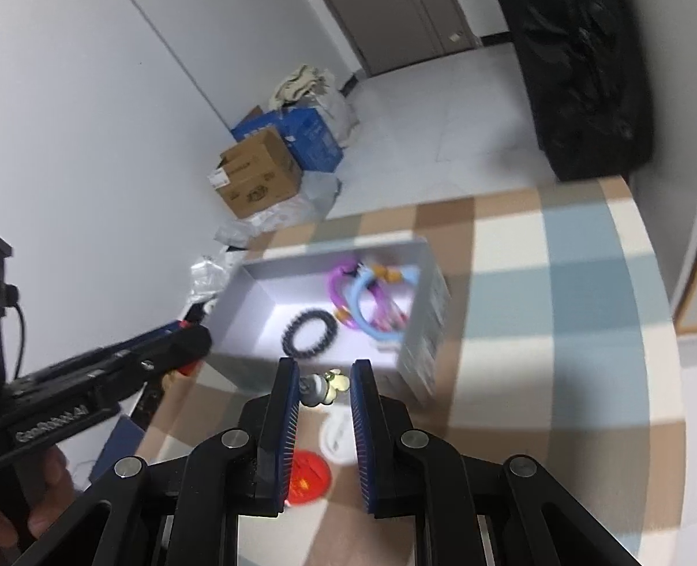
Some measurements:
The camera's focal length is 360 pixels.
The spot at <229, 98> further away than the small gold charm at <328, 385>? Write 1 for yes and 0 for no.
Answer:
1
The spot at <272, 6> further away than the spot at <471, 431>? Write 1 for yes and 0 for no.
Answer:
1
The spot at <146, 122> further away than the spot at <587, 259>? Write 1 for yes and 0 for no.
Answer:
1
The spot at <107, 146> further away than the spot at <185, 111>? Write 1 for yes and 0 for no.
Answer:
0
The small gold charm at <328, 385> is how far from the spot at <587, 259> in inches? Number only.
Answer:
8.5
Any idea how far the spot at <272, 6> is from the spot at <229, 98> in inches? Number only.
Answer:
33.2
